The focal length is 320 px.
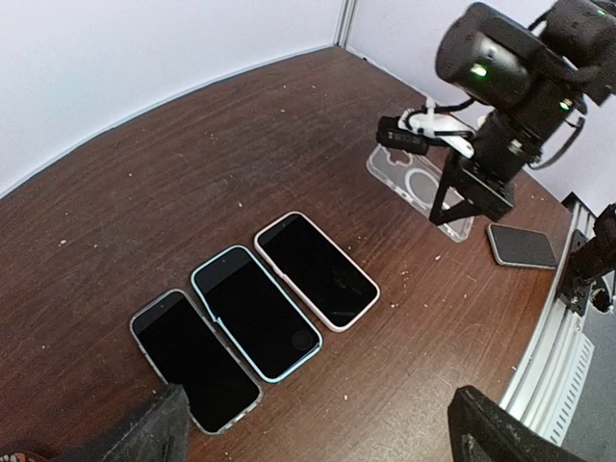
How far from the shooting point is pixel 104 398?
0.845 feet

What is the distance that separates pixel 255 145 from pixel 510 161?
364 mm

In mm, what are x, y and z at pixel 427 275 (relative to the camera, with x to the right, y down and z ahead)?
(144, 45, 402)

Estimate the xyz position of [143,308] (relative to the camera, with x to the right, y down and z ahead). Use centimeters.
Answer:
(-19.1, 7.5, 31.9)

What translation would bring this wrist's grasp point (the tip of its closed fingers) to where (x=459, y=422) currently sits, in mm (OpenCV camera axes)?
(44, 4, -9)

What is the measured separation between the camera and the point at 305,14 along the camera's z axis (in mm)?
634

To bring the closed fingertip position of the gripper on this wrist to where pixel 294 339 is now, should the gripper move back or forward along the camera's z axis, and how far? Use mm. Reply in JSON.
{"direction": "forward", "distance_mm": 230}

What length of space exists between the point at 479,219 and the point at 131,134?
589 millimetres

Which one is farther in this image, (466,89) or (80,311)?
(80,311)

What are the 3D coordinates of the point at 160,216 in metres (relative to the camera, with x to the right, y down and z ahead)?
(-0.203, -0.032, 0.387)

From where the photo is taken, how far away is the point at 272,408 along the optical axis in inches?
11.37

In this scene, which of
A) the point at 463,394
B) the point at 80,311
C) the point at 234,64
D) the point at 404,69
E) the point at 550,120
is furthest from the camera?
the point at 404,69

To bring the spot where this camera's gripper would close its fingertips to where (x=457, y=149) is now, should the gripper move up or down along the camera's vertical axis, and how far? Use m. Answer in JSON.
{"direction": "up", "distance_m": 0.137}

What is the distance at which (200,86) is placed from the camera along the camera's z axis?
0.559 meters

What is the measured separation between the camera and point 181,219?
38.9 cm

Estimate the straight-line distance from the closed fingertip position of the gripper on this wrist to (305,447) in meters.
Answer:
0.233

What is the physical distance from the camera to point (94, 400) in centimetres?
25.4

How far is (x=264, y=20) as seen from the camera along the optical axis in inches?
22.45

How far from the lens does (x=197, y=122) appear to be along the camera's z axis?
494 millimetres

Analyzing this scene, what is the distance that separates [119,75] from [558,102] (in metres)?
0.599

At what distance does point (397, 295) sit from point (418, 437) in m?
0.168

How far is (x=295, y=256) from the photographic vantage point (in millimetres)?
376

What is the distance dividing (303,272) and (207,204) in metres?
0.159

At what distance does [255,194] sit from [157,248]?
148 mm

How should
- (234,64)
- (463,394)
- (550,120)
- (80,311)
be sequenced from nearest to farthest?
1. (463,394)
2. (550,120)
3. (80,311)
4. (234,64)

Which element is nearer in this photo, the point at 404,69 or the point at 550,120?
the point at 550,120
